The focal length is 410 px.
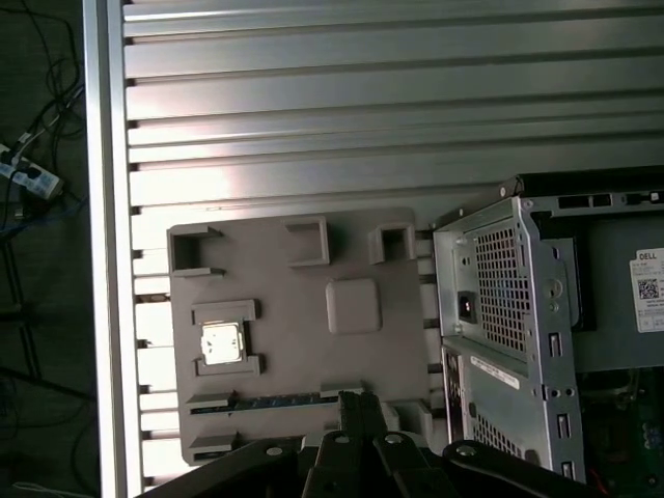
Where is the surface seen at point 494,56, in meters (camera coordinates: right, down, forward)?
(0.153, -0.187, 0.383)

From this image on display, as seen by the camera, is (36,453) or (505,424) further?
(36,453)

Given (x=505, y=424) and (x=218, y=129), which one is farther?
(x=218, y=129)

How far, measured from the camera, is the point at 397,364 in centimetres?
35.9

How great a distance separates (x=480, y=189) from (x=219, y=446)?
317mm

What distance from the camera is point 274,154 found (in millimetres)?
375

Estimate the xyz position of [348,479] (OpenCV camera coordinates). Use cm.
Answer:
(0.3, 4.8, 8.7)

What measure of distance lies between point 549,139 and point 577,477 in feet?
0.98

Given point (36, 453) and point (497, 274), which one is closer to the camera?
point (497, 274)

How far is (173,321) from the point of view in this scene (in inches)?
14.09

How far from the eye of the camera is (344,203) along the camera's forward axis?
1.223 feet

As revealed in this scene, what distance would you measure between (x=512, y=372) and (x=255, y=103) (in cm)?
30.7

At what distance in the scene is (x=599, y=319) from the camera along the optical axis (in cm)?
20.9

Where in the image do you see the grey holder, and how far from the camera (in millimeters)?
(302, 301), 360 millimeters

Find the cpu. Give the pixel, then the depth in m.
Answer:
(220, 343), 0.344 m

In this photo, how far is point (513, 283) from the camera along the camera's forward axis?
0.25 meters

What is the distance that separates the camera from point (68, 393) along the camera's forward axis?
1100mm

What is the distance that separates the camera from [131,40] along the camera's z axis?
0.38 metres

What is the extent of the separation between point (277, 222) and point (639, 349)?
269 mm
